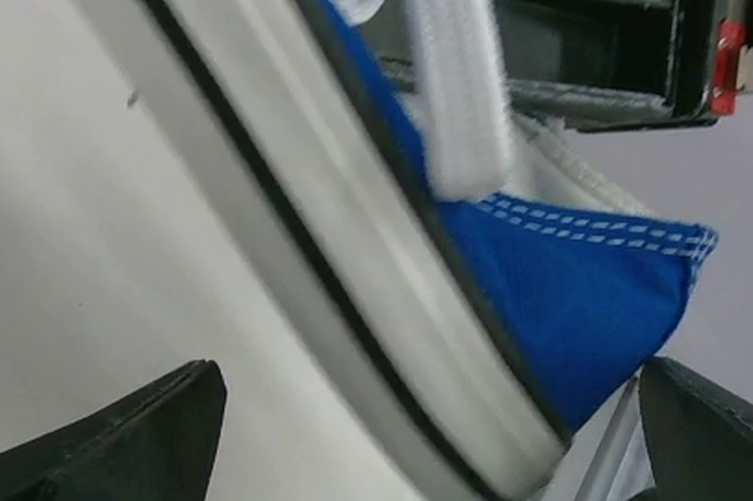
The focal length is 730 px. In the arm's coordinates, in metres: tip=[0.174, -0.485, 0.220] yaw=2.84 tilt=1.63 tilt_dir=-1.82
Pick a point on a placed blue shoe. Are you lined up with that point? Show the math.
Placed blue shoe: at (477, 288)
Going straight down, the gripper lands at: (427, 378)
Offset right in the image ≈ -0.021 m, after correcting for the viewing angle (in raw pixels, the point is right of the landing spot)
Offset up in the image ≈ -0.016 m, after correcting for the viewing angle (in raw pixels, the point is above the landing spot)
Image right, in the arm's axes = (cos(yaw), sin(yaw)) = (cos(2.84), sin(2.84)) = (-0.955, 0.297)
Image up, in the arm's axes = (-sin(yaw), cos(yaw)) = (-0.297, -0.955)
Move = offset right * image right + offset up * image up = -0.021 * (-0.955, 0.297) + (-0.016) * (-0.297, -0.955) = (0.025, 0.009) m
Goal = tip + move = (0.174, -0.485) + (0.025, 0.009) = (0.199, -0.476) m
Length of the move = sqrt(0.025^2 + 0.009^2) = 0.027 m
Lined up (within 0.02 m)? 0.027 >= 0.02, so no
